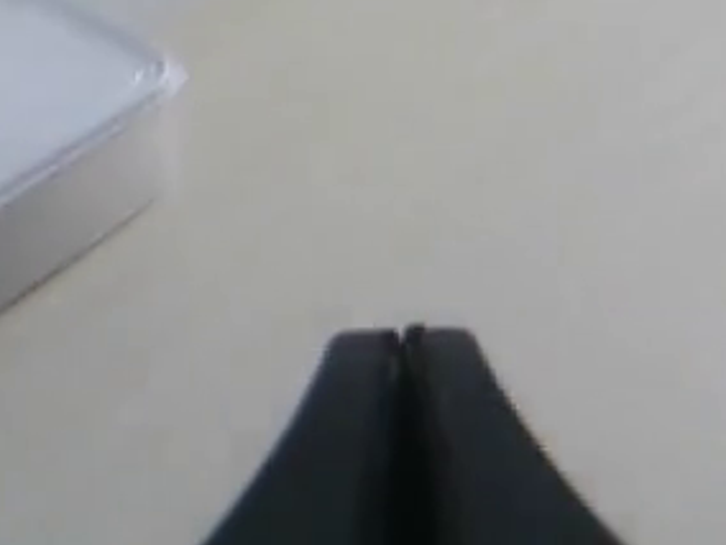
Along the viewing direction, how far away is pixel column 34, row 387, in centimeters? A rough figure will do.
It's 53 cm away.

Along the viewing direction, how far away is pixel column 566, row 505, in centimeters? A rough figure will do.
It's 9 cm away.

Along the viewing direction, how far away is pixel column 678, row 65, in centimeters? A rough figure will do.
It's 66 cm away.

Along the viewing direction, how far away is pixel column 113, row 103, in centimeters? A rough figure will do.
It's 55 cm away.

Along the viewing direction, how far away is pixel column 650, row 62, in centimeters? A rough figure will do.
It's 67 cm away.

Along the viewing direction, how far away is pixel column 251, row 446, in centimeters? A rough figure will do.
It's 50 cm away.

